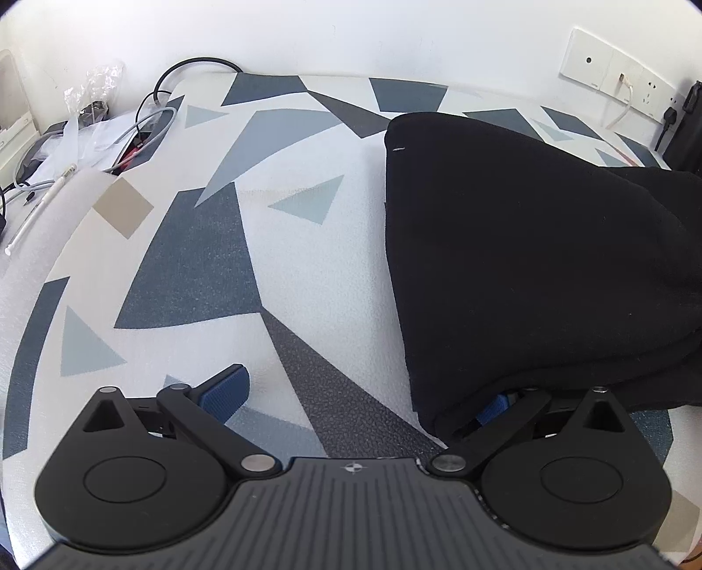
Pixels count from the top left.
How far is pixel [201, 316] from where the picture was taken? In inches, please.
7.0 in
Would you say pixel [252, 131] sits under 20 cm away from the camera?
No
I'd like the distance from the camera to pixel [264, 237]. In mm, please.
208 mm
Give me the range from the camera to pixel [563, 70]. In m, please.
0.332 m
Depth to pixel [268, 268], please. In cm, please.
19.4 cm
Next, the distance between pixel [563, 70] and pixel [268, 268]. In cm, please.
50.7 cm
